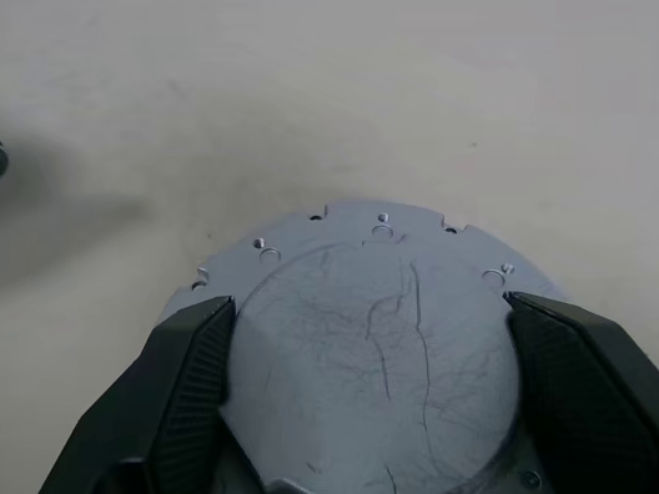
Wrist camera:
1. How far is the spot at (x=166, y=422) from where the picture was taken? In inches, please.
2.4 in
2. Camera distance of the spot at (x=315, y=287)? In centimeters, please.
9.8 cm
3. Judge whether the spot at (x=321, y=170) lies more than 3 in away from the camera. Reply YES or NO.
YES
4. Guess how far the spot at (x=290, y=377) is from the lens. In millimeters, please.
86 mm
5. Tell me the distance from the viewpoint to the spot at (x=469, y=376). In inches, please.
3.4 in
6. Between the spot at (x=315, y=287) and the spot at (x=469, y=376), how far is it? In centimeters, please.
3.3 cm
